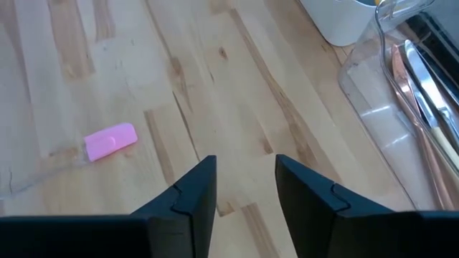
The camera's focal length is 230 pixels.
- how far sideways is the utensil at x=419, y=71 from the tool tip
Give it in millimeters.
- right: 251mm
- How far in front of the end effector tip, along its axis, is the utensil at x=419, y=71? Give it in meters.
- 0.227m
